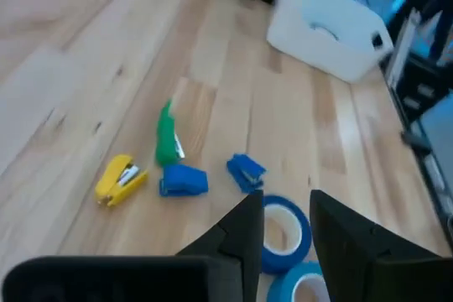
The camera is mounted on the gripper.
Which of the two gets the smaller horizontal pixel coordinate, the small yellow stapler at (x=124, y=177) or the blue stapler at (x=246, y=170)? Answer in JSON.
Answer: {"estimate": "the small yellow stapler"}
If the column index for the blue stapler at (x=246, y=170) were accidentally copied from the small yellow stapler at (x=124, y=177), would it be too large or too small, with columns numbered left to right? Answer in JSON.
Answer: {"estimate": "too small"}
